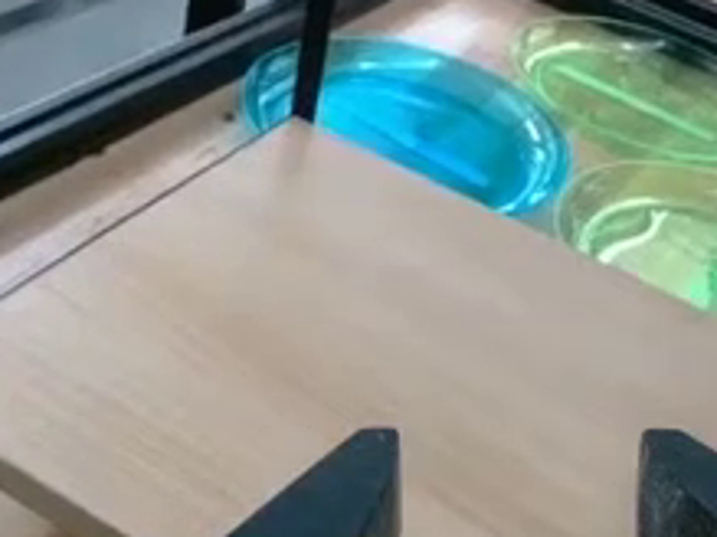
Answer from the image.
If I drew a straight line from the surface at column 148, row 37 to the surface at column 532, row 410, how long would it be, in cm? The distance is about 216.5 cm.
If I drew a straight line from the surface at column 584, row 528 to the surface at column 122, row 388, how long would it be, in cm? The distance is about 12.8 cm.
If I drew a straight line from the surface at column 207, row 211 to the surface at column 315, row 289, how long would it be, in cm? The distance is about 4.9 cm.
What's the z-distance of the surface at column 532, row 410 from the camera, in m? 0.309 m.
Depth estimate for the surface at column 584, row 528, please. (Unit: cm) Looks like 27.5 cm.
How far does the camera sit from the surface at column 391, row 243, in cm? That's 36.3 cm.
